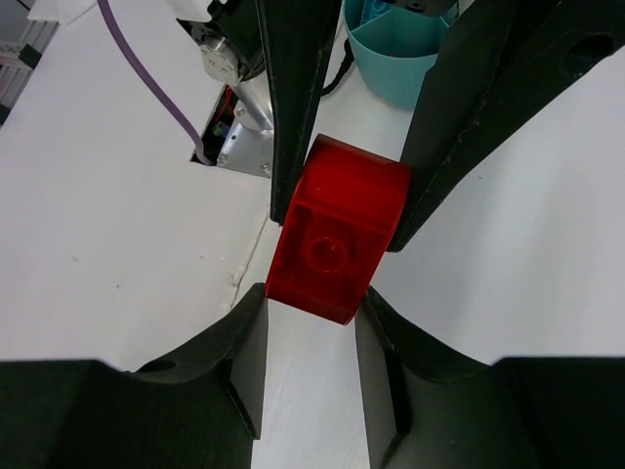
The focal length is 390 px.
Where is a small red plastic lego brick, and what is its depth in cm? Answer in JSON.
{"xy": [348, 200], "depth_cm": 11.3}
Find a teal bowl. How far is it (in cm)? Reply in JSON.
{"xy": [395, 46], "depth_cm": 37.9}
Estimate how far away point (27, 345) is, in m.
0.47
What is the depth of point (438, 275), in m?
0.36
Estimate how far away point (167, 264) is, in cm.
44.8
